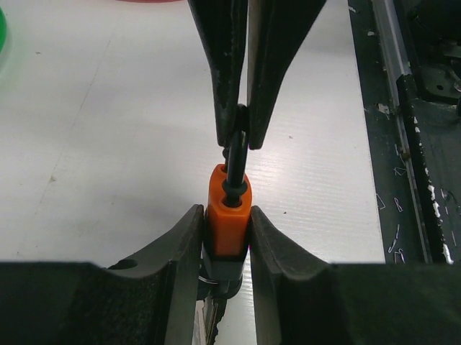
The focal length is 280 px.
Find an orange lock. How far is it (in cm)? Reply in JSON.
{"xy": [227, 222], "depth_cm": 11.9}
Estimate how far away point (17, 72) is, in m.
0.23
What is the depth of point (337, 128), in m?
0.24
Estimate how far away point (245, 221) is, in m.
0.12
